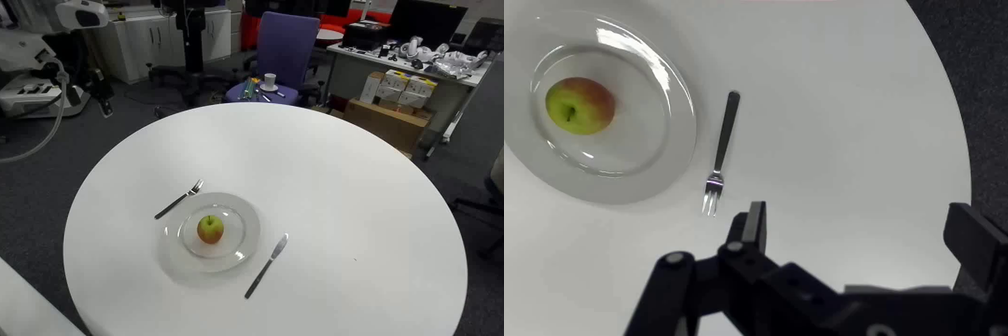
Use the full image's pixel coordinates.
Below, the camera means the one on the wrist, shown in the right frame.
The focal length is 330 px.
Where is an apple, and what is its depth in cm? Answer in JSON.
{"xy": [580, 105], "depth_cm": 37.3}
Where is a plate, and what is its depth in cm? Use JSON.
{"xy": [683, 130], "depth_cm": 44.4}
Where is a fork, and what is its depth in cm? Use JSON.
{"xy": [720, 154], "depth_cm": 47.4}
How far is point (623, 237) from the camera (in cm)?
53.0
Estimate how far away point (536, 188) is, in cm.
48.7
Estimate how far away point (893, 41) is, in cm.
42.9
